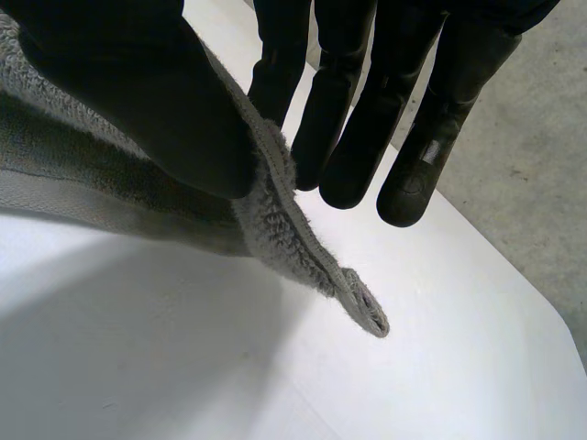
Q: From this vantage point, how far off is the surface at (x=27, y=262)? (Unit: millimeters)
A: 140 millimeters.
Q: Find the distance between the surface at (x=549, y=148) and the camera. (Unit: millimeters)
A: It's roughly 550 millimeters from the lens.
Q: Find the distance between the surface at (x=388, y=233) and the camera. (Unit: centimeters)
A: The surface at (x=388, y=233) sits about 37.1 centimeters away.
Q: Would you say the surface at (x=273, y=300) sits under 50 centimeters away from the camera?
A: Yes
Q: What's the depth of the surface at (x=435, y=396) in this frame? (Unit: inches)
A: I'd say 9.6 inches.
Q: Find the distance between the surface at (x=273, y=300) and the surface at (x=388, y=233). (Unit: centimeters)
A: That's roughly 19.7 centimeters.
